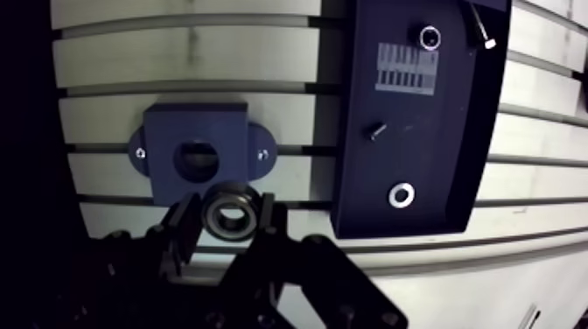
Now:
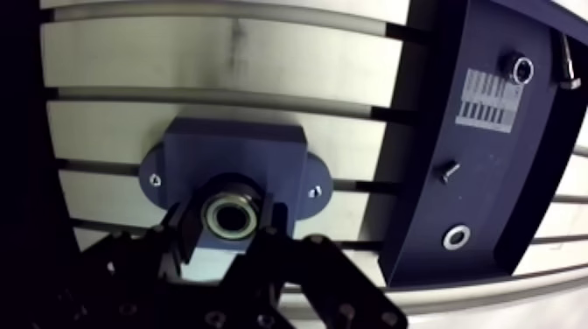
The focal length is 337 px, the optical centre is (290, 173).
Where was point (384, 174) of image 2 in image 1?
[322, 139]
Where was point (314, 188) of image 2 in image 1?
[262, 153]
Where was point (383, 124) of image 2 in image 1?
[313, 96]
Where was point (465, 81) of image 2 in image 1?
[378, 54]
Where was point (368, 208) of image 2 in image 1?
[313, 170]
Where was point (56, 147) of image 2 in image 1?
[65, 135]
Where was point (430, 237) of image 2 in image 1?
[373, 195]
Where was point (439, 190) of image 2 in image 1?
[371, 149]
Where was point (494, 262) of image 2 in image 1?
[445, 220]
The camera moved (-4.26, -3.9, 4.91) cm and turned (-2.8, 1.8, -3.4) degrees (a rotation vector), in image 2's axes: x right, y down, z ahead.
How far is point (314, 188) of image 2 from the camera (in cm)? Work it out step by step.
Same point in image 1: (262, 153)
Lens distortion: small
Without the rotation = (262, 153) rotated by (2.8, -1.8, 3.4) degrees = (253, 134)
Shift in x = 253 − 314 = -61 px
Pixels from centre = 253 − 290 = -37 px
Depth = (focal length × move right − pixels from centre × move ahead) / shift = (337 × (-4.26) − (-37) × 4.91) / (-61) = (-1435.62 − (-181.67)) / (-61) = -1253.95 / (-61) = 20.6 cm
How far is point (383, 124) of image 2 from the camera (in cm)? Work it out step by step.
Same point in image 1: (313, 96)
Lens distortion: small
Without the rotation = (313, 96) rotated by (2.8, -1.8, 3.4) degrees = (308, 80)
Shift in x = 308 − 383 = -75 px
Pixels from centre = 308 − 290 = 18 px
Depth = (focal length × move right − pixels from centre × move ahead) / shift = (337 × (-4.26) − 18 × 4.91) / (-75) = (-1435.62 − 88.38) / (-75) = -1524 / (-75) = 20.3 cm
